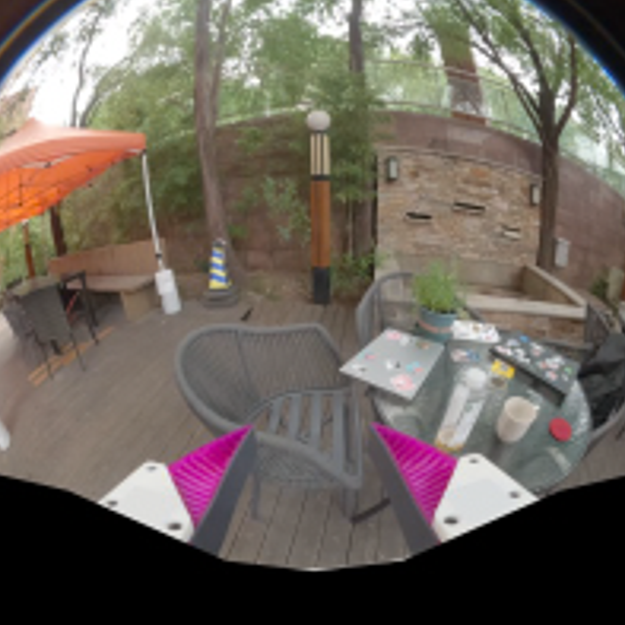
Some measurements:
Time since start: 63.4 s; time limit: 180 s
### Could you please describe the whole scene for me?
This is an outdoor patio with a wooden deck, grey chairs and a round glass table holding laptops and other small items. Behind it are trees, a curved wall and a stone-faced panel, with an orange canopy off to the left. Two bright pink gripper fingers reach in from the bottom of the view.

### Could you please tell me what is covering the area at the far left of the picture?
It is an orange canopy held up by a white pole.

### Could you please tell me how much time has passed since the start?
63.4 seconds

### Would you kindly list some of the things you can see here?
I can see chairs, a glass table, laptops, a bottle, a mug, a potted plant, a canopy, a lamp post and trees.

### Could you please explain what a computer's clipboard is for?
It temporarily holds copied or cut content so that you can paste it somewhere else.

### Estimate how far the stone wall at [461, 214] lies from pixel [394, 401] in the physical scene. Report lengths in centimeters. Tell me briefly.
Around 341 cm.

